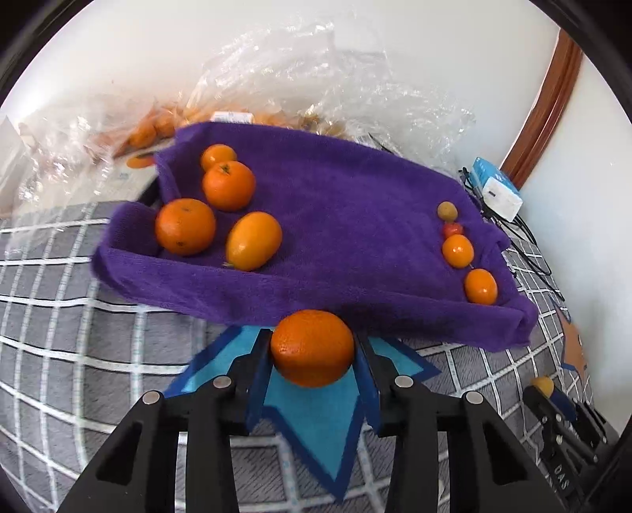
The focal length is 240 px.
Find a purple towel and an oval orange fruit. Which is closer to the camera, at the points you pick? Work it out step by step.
Purple towel: pixel (360, 255), depth ≈ 18.7 cm
Oval orange fruit: pixel (310, 344), depth ≈ 9.9 cm
Depths: 9.9 < 18.7
Closer to the camera: oval orange fruit
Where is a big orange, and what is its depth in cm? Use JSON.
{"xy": [229, 184], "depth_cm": 16.3}
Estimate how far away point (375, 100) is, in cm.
27.9
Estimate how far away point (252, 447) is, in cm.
9.9
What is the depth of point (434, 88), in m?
0.305
